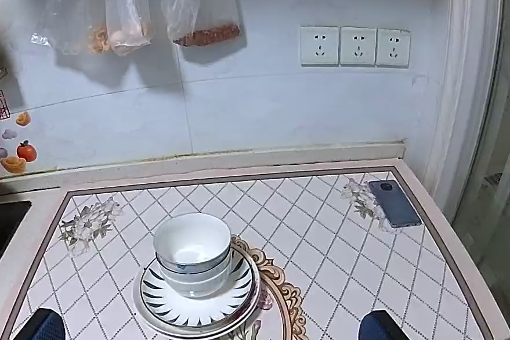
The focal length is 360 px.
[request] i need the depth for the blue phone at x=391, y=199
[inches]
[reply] 29 in.
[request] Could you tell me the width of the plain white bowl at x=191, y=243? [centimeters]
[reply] 11 cm.
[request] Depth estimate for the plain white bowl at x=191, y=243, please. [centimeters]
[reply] 57 cm.
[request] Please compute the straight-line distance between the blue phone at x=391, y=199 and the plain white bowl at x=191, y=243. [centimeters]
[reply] 46 cm.
